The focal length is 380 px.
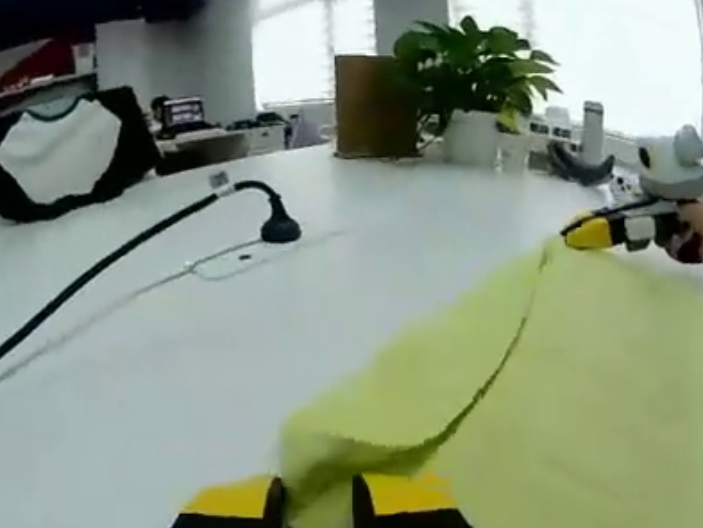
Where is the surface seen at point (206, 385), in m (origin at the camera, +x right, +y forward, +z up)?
(-0.068, 0.161, -0.056)

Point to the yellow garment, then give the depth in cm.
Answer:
(596,403), 13.9 cm

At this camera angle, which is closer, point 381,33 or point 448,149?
point 448,149

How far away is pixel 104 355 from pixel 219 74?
4863 mm

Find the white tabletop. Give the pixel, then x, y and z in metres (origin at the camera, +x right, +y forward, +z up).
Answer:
[59, 421], at (-0.138, 0.127, -0.071)

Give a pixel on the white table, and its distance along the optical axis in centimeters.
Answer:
(59,457), 10.8 centimeters

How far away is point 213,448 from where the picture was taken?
0.417 ft

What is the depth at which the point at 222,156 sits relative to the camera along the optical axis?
2.983 m

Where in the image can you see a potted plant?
(474,77)

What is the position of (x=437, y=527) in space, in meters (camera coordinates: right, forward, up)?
(0.021, 0.070, -0.060)

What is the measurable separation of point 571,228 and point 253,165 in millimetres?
670

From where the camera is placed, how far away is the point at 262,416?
14.6cm

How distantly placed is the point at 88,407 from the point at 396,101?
865 millimetres

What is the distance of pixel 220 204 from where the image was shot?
479mm

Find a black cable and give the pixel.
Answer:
(72, 290)

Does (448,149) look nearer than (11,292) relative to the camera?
No

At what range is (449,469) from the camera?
0.383 feet

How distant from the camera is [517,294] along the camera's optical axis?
23.4 centimetres

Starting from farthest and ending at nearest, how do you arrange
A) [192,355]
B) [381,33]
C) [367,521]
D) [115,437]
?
[381,33] > [192,355] > [115,437] > [367,521]

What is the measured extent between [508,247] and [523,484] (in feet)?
0.857

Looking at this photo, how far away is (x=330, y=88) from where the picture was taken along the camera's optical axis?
3153mm

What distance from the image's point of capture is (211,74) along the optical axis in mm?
4194
